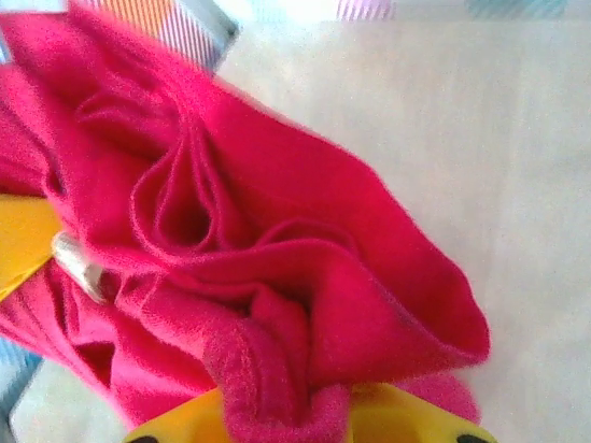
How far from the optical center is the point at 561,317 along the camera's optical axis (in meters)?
0.272

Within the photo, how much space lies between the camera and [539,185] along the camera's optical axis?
1.027 ft

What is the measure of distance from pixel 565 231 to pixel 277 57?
0.416 m

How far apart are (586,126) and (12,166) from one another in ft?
1.178

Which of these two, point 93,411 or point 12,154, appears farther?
point 93,411

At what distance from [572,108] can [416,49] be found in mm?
169

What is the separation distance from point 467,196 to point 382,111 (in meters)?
0.135

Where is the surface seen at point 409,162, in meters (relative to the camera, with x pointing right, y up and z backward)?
(0.104, 0.053, -0.386)

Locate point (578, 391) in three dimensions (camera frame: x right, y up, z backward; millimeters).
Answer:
(173, -104, -252)

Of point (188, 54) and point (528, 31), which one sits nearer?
point (528, 31)

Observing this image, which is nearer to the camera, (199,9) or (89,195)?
(89,195)

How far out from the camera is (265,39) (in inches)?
23.76

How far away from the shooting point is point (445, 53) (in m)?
0.412

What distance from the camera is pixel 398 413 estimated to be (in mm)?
69

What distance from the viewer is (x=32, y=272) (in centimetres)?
16.4

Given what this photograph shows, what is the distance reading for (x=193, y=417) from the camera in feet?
0.224

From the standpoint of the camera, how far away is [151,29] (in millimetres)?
656

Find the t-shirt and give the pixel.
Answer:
(261, 241)
